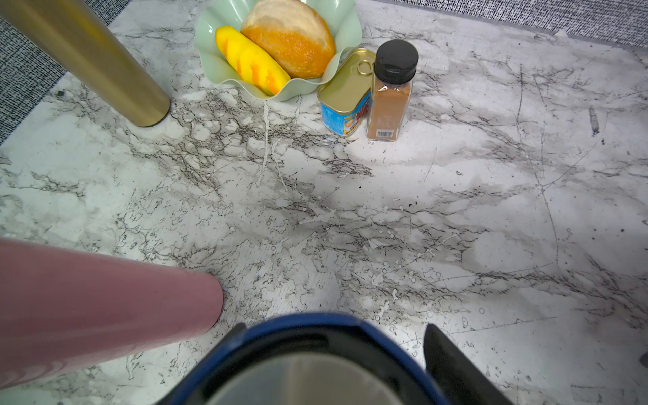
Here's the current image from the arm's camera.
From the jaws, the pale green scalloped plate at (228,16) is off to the left as seen in the photo.
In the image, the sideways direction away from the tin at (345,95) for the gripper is left.
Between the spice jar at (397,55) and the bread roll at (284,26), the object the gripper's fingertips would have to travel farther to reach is the bread roll.
